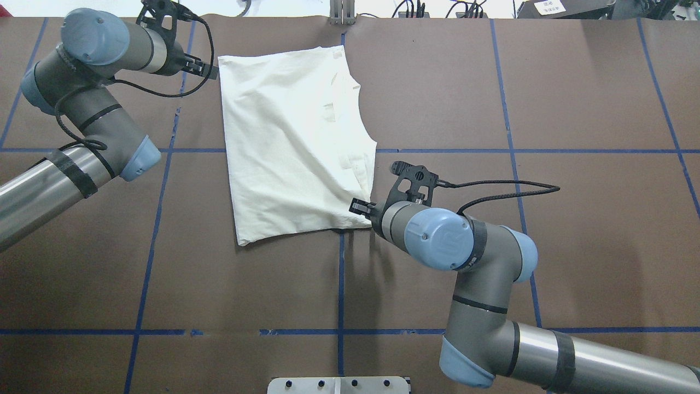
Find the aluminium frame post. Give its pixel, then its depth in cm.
(341, 12), 99.0 cm
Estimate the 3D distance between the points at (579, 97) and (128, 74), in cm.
114.2
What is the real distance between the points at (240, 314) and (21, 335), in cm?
42.1
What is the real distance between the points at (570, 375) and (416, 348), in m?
0.315
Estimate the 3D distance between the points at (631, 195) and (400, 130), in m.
0.541
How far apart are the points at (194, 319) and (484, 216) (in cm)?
64.2
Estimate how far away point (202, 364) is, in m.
0.733
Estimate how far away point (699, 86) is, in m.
0.978
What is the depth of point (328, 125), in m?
0.913
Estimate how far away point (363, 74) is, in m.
0.977
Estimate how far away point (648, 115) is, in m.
0.941
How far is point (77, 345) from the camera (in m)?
0.740
